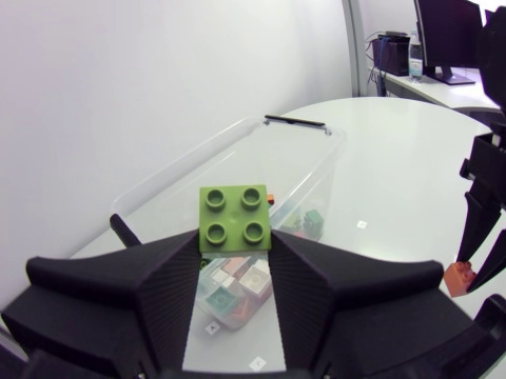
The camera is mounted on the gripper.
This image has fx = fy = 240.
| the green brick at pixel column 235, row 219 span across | 3.1 centimetres |
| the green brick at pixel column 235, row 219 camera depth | 10.2 centimetres |
